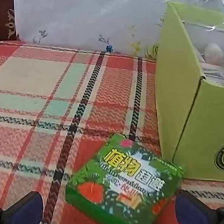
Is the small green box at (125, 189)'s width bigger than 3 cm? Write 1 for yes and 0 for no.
1
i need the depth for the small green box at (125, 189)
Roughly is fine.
0.18 m.
